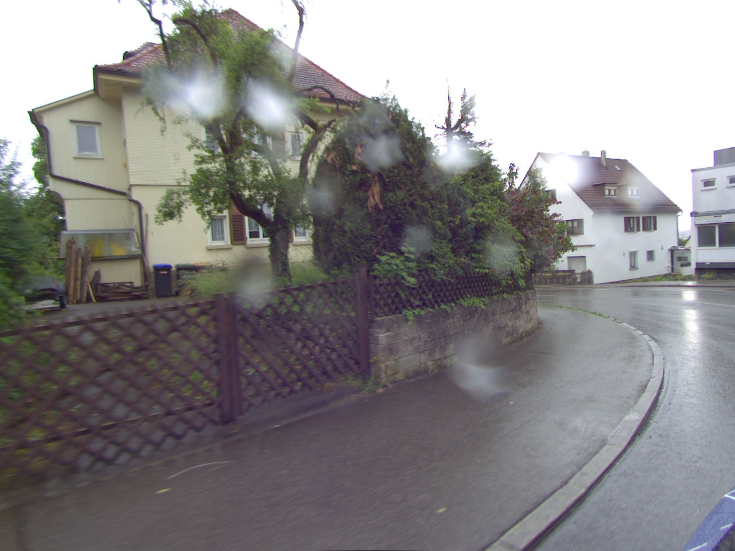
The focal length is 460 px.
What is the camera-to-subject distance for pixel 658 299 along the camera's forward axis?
67.7 feet

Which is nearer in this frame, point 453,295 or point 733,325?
point 453,295

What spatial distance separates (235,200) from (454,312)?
4.63 metres

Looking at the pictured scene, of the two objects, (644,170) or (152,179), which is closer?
(152,179)

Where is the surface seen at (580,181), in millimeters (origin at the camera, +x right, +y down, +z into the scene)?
(18548, -7852, 39286)

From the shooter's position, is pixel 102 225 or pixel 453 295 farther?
pixel 102 225

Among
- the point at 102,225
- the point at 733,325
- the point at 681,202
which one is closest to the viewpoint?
the point at 733,325

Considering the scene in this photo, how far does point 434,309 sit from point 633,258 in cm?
3964

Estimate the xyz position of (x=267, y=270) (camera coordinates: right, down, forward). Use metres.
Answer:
(-2.05, -0.09, 9.39)

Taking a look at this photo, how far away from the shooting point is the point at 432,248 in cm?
758

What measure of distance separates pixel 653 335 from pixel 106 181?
17159mm

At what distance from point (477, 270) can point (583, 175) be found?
37.3 m

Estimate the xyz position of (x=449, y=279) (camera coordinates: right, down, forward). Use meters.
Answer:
(1.39, 0.07, 7.67)

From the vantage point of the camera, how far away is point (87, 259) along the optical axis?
14.2 m

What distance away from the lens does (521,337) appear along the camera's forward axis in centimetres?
1021

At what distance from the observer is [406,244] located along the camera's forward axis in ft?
23.6

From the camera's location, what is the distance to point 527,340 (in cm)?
1002

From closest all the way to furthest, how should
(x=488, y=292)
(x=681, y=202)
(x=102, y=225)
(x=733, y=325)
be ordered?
(x=488, y=292) < (x=733, y=325) < (x=102, y=225) < (x=681, y=202)

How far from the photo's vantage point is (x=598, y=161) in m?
43.9

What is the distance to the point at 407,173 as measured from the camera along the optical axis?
7.20 meters

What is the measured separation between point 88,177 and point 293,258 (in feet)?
32.0

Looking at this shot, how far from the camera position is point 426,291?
7187 millimetres

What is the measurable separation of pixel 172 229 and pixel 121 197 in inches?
91.0
